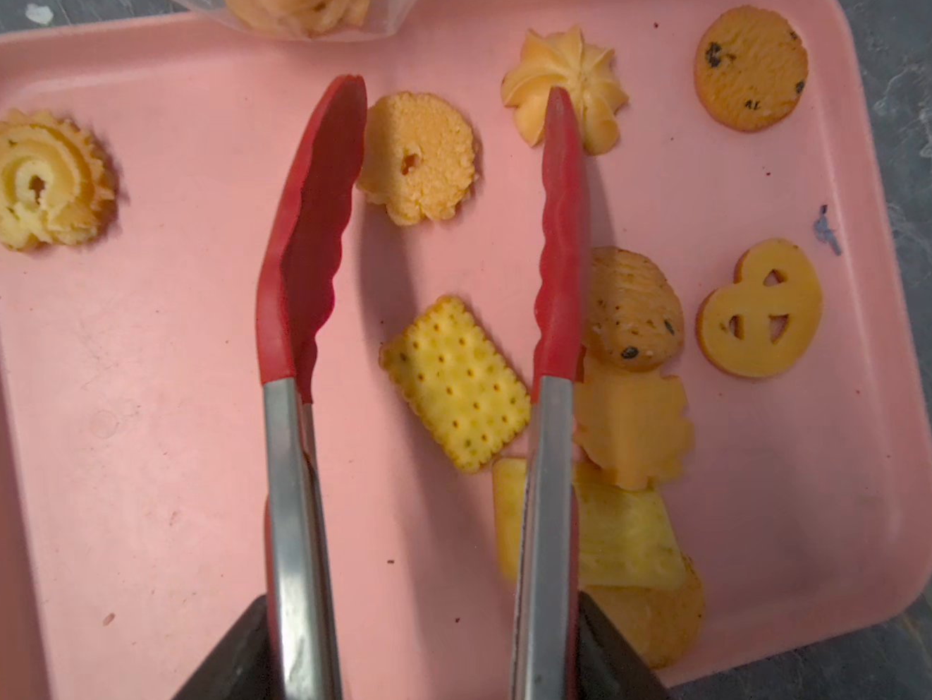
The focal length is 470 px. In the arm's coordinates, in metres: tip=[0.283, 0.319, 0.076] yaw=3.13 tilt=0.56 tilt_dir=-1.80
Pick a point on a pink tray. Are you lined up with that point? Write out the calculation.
Pink tray: at (94, 346)
Where the gripper would land: (402, 543)
Error right in the image ≈ -0.098 m
Error up in the image ≈ 0.059 m
Image right, in the arm's axes = (cos(yaw), sin(yaw)) = (cos(3.13), sin(3.13)) = (-1.000, 0.012)
Image up, in the arm's axes = (-sin(yaw), cos(yaw)) = (-0.012, -1.000)
Move = error right * image right + error up * image up = -0.098 * (-1.000, 0.012) + 0.059 * (-0.012, -1.000) = (0.097, -0.060) m
New position = tip + move = (0.283, 0.319) + (0.097, -0.060) = (0.380, 0.259) m
Distance to move = sqrt(0.097^2 + (-0.060)^2) = 0.114 m
Lined up (within 0.02 m)? 0.114 >= 0.02, so no
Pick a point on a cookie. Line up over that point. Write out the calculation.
Cookie: at (752, 52)
Where the gripper would land: (402, 543)
Error right in the image ≈ 0.123 m
Error up in the image ≈ 0.160 m
Image right, in the arm's axes = (cos(yaw), sin(yaw)) = (cos(3.13), sin(3.13)) = (-1.000, 0.012)
Image up, in the arm's axes = (-sin(yaw), cos(yaw)) = (-0.012, -1.000)
Move = error right * image right + error up * image up = 0.123 * (-1.000, 0.012) + 0.160 * (-0.012, -1.000) = (-0.125, -0.159) m
New position = tip + move = (0.283, 0.319) + (-0.125, -0.159) = (0.158, 0.160) m
Distance to move = sqrt((-0.125)^2 + (-0.159)^2) = 0.202 m
Already lined up (within 0.02 m)? 0.202 >= 0.02, so no
